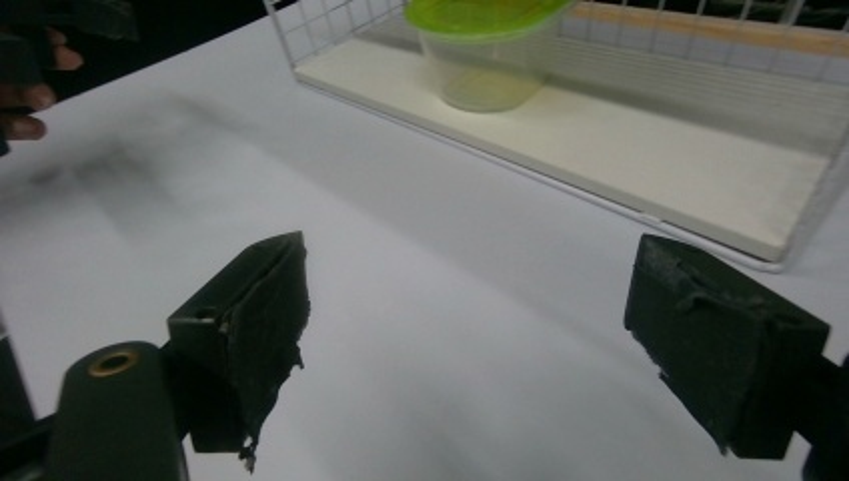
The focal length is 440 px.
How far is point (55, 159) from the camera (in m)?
0.380
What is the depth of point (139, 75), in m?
0.491
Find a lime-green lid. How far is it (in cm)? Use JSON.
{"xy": [469, 21], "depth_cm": 26.4}
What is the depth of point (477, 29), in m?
0.250
